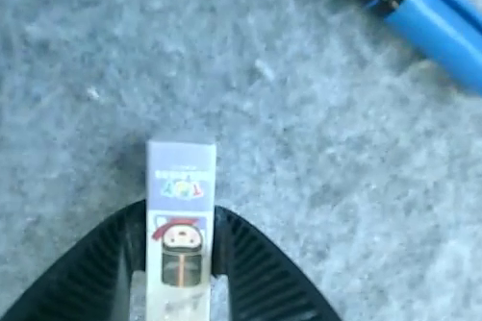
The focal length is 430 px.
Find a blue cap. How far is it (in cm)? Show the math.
Pixel: (434, 19)
Endpoints: (436, 59), (475, 11)
Apparent size = √((475 - 436)² + (59 - 11)²) = 62 px
Physical size ≈ 1.6 cm
Depth = focal length · physical size / apparent size = 430 · 1.6 / 62 = 11.1 cm
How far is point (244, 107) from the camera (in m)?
0.124
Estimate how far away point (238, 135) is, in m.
0.127
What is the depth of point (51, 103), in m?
0.121
